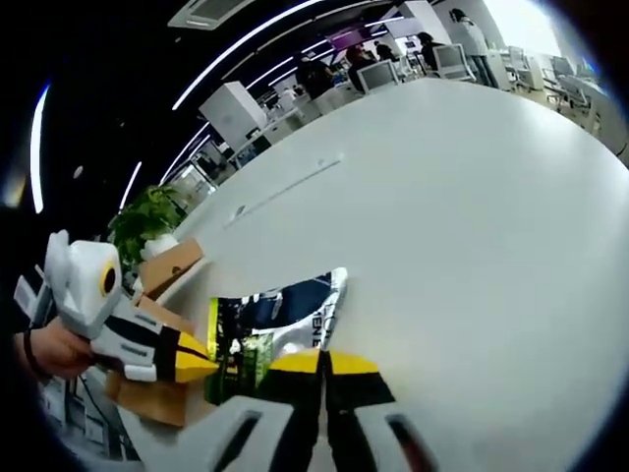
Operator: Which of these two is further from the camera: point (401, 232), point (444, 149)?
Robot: point (444, 149)
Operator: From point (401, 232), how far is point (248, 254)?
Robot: 211 mm
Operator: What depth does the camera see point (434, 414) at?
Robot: 71 mm
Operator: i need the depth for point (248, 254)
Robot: 283 mm
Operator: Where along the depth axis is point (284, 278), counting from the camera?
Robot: 204 mm
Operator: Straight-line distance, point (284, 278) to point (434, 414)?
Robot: 174 mm
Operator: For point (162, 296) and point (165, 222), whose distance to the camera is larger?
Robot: point (165, 222)
